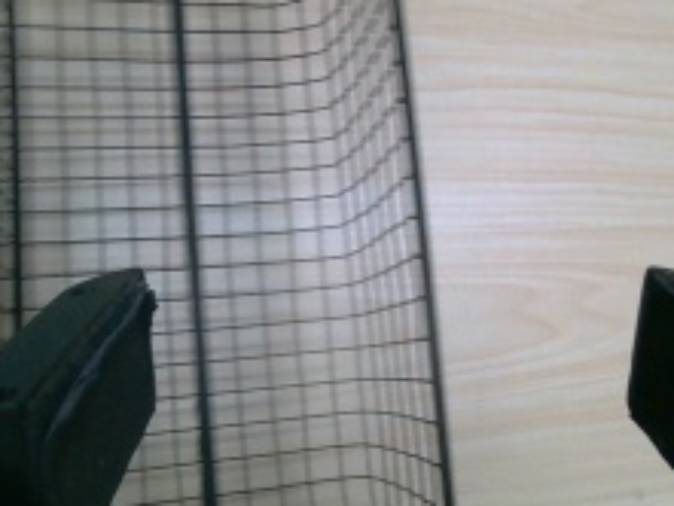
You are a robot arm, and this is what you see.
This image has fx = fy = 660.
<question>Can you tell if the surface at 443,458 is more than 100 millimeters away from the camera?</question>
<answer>Yes</answer>
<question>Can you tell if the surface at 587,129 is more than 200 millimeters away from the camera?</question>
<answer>Yes</answer>
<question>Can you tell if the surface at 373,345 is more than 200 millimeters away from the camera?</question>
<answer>Yes</answer>
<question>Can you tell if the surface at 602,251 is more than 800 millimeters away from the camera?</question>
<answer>No</answer>
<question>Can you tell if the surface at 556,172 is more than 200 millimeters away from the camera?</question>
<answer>Yes</answer>
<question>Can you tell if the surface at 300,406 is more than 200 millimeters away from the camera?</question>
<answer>Yes</answer>
